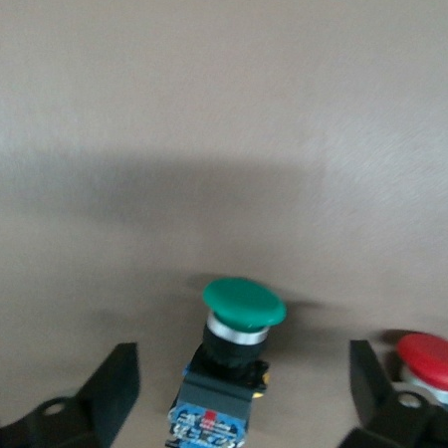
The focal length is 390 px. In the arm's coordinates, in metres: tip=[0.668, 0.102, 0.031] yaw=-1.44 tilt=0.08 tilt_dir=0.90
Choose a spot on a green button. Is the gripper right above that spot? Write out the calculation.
Green button: at (238, 339)
Spot straight below the gripper: (245, 344)
Gap right in the picture ≈ -0.003 m
Gap up in the picture ≈ 0.002 m
Picture right, in the arm's axes = (cos(yaw), sin(yaw)) = (cos(-1.44), sin(-1.44)) = (0.130, -0.991)
Picture up, in the arm's axes = (-sin(yaw), cos(yaw)) = (0.991, 0.130)
Move = gap right × picture right + gap up × picture up = -0.003 × (0.130, -0.991) + 0.002 × (0.991, 0.130) = (0.002, 0.003) m
Target = tip + move = (0.668, 0.102) + (0.002, 0.003) = (0.670, 0.105) m
Length of the move = √(0.002² + 0.003²) = 0.004 m
Lined up (within 0.02 m)? 0.004 < 0.02, so yes
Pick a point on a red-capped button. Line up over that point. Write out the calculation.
Red-capped button: at (441, 361)
Spot straight below the gripper: (245, 344)
Gap right in the picture ≈ 0.089 m
Gap up in the picture ≈ -0.010 m
Picture right, in the arm's axes = (cos(yaw), sin(yaw)) = (cos(-1.44), sin(-1.44)) = (0.130, -0.991)
Picture up, in the arm's axes = (-sin(yaw), cos(yaw)) = (0.991, 0.130)
Move = gap right × picture right + gap up × picture up = 0.089 × (0.130, -0.991) + (-0.010) × (0.991, 0.130) = (0.002, -0.089) m
Target = tip + move = (0.668, 0.102) + (0.002, -0.089) = (0.670, 0.013) m
Length of the move = √(0.002² + (-0.089)²) = 0.089 m
Already lined up (within 0.02 m)? 0.089 ≥ 0.02, so no
